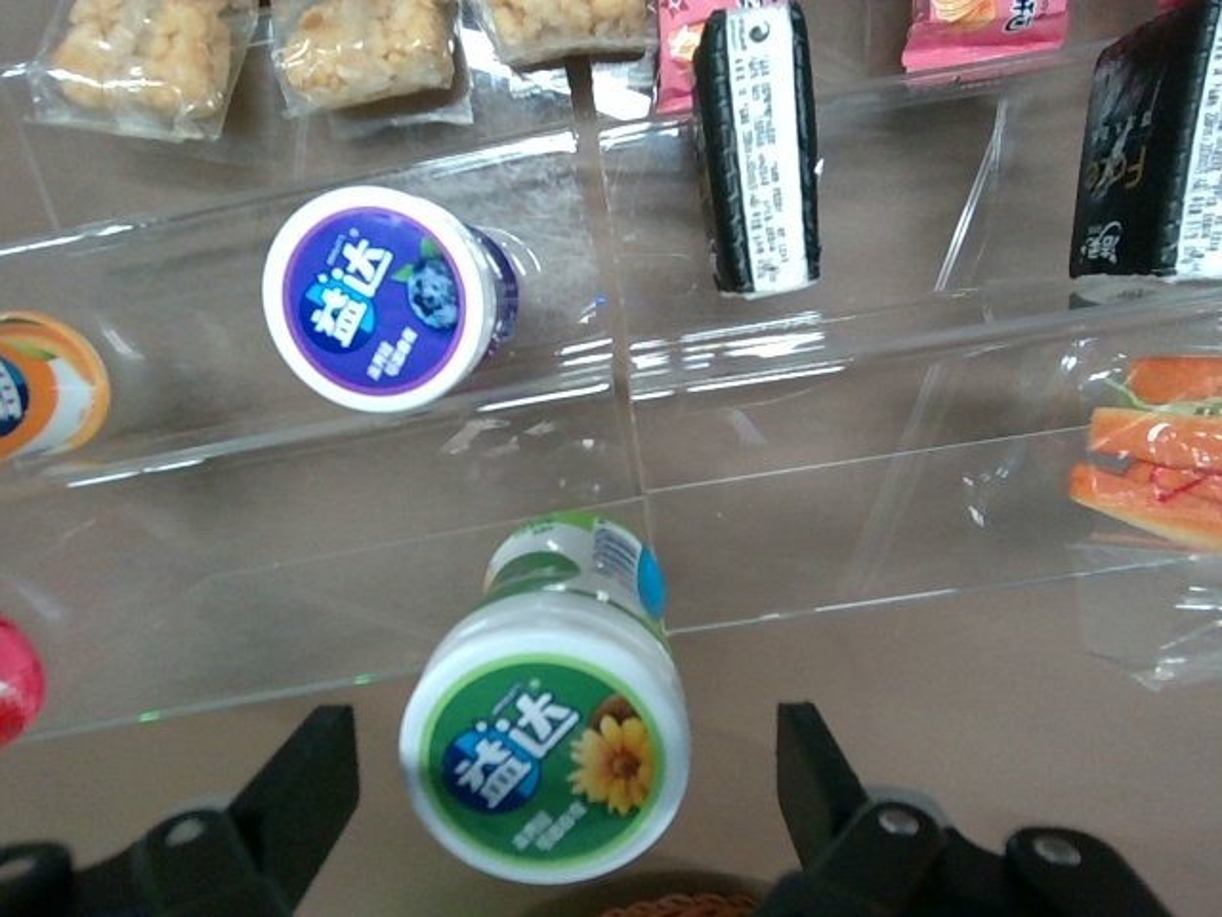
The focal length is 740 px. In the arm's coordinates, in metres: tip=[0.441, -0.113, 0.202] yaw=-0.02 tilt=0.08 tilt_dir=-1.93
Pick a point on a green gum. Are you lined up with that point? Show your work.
Green gum: pixel (547, 734)
Spot straight below the gripper: (573, 712)
Offset right in the image ~ -0.003 m
Offset up in the image ~ 0.007 m, after correcting for the viewing angle (in raw pixels, the point is below the landing spot)
Image right, in the arm's axes = (cos(yaw), sin(yaw)) = (cos(-0.02), sin(-0.02)) = (1.000, -0.020)
Image up, in the arm's axes = (-sin(yaw), cos(yaw)) = (0.020, 1.000)
Move = offset right * image right + offset up * image up = -0.003 * (1.000, -0.020) + 0.007 * (0.020, 1.000) = (-0.003, 0.007) m
Target = tip + move = (0.441, -0.113) + (-0.003, 0.007) = (0.438, -0.106) m
Distance to move = sqrt((-0.003)**2 + 0.007**2) = 0.008 m
Lined up (within 0.02 m)? 0.008 < 0.02, so yes
